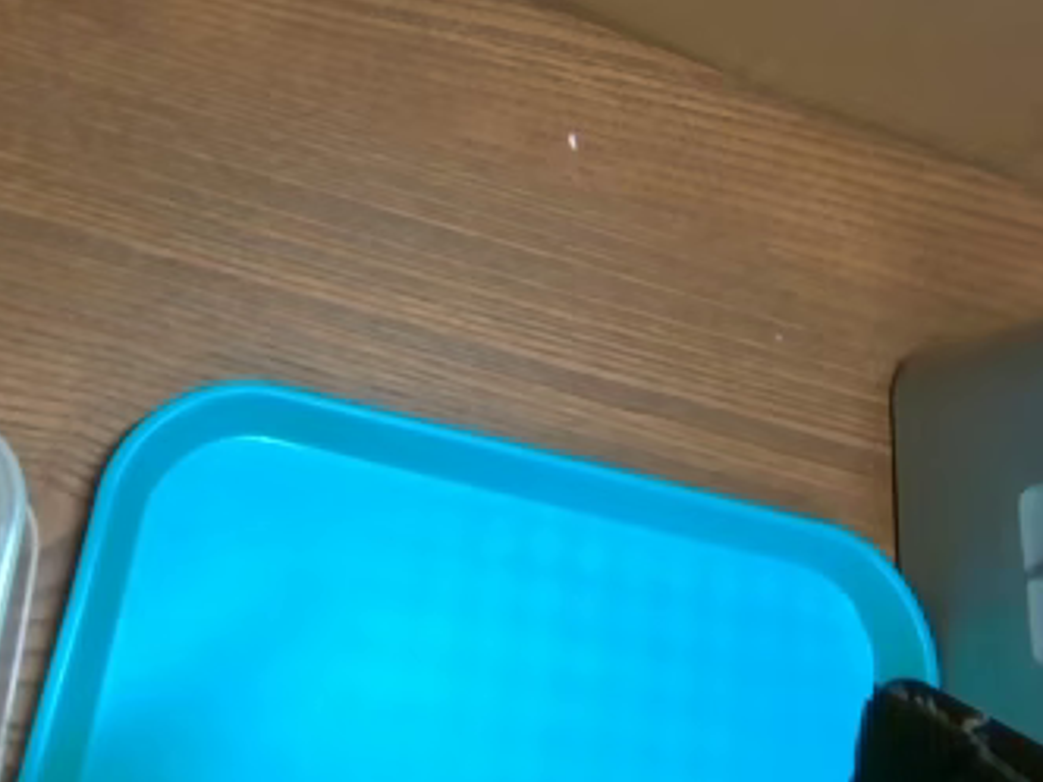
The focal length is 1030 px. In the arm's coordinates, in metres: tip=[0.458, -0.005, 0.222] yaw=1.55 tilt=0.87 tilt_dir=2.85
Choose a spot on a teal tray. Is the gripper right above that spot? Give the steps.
Teal tray: pixel (466, 670)
Where the gripper would land: (128, 737)
Error right in the image ≈ 0.106 m
Error up in the image ≈ 0.022 m
Image right, in the arm's axes = (cos(yaw), sin(yaw)) = (cos(1.55), sin(1.55)) = (0.021, 1.000)
Image up, in the arm's axes = (-sin(yaw), cos(yaw)) = (-1.000, 0.021)
Move = error right · image right + error up · image up = 0.106 · (0.021, 1.000) + 0.022 · (-1.000, 0.021) = (-0.020, 0.106) m
Goal = tip + move = (0.458, -0.005) + (-0.020, 0.106) = (0.438, 0.101) m
Distance to move = √((-0.020)² + 0.106²) = 0.108 m
Lined up (within 0.02 m)? 0.108 ≥ 0.02, so no
